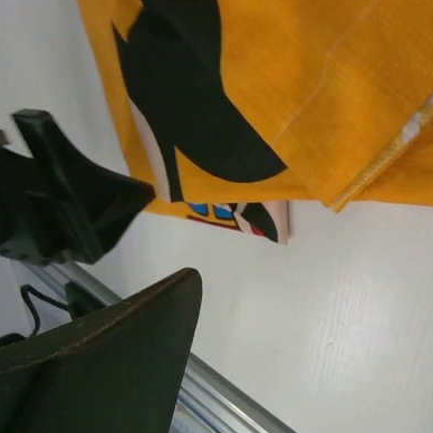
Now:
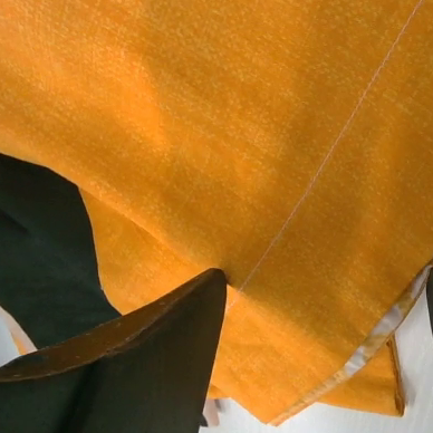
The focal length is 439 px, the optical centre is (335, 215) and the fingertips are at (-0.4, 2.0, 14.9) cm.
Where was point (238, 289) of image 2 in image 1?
[327, 51]
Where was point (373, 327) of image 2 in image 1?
[432, 93]
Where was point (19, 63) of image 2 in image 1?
out of view
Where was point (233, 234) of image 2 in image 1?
[331, 6]
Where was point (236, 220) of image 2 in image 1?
out of view
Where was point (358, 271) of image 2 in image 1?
[426, 41]
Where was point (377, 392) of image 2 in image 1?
[430, 178]
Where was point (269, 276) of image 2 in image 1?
[354, 41]
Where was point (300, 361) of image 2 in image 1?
[367, 128]
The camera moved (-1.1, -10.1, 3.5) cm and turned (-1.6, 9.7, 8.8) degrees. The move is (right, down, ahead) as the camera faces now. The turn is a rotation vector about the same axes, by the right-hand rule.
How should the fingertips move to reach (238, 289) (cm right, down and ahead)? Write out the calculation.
Match in image 1: (327, 51)
Lens distortion: small
Corrected for the turn = (327, 51) rotated by (1.6, -9.7, -8.8) degrees = (224, 42)
Shift in y = 42 - 289 = -247 px
Pixels from centre = 42 - 215 = -173 px
Depth = (focal length × move down - pixels from centre × move ahead) / shift = (439 × (-10.1) - (-173) × 3.5) / (-247) = (-4433.9 - (-605.5)) / (-247) = -3828.4 / (-247) = 15.5 cm
Right of the camera = (x - centre x) × depth / focal length = (238 - 335) × 15.5 / 439 = -3.4 cm
Down from the camera = (y - centre y) × depth / focal length = (289 - 215) × 15.5 / 439 = 2.6 cm
Offset = (right, down, depth) - fingertips = (-3.4, 2.6, 15.5) - (-0.4, 2.0, 14.9) = (-3.0, 0.6, 0.6) cm
Would the fingertips close on that exact spot? maybe
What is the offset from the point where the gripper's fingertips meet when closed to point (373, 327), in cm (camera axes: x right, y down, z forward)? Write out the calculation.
Match in image 1: (432, 93)
Lens distortion: small
Corrected for the turn = (432, 93) rotated by (1.6, -9.7, -8.8) degrees = (337, 75)
Shift in y = 75 - 327 = -252 px
Pixels from centre = 75 - 215 = -140 px
Depth = (focal length × move down - pixels from centre × move ahead) / shift = (439 × (-10.1) - (-140) × 3.5) / (-252) = (-4433.9 - (-490)) / (-252) = -3943.9 / (-252) = 15.7 cm
Right of the camera = (x - centre x) × depth / focal length = (373 - 335) × 15.7 / 439 = 1.4 cm
Down from the camera = (y - centre y) × depth / focal length = (327 - 215) × 15.7 / 439 = 4.0 cm
Offset = (right, down, depth) - fingertips = (1.4, 4.0, 15.7) - (-0.4, 2.0, 14.9) = (1.8, 2.0, 0.8) cm
Would the fingertips close on that exact spot? maybe
